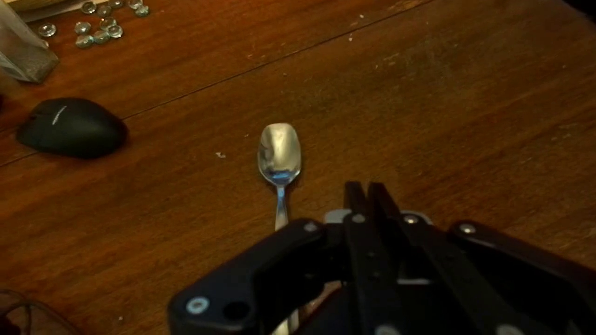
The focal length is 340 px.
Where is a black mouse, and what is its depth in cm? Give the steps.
Position in the image: (72, 128)
Endpoints: (26, 120), (126, 135)
Apparent span = √((126 - 26)² + (135 - 120)²) = 101 px
Real span ≈ 9.6 cm
Distance from the camera = focal length · real span / apparent span = 340 · 9.6 / 101 = 32.3 cm
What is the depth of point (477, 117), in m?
0.32
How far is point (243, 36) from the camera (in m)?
0.40
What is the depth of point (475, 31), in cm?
37.0
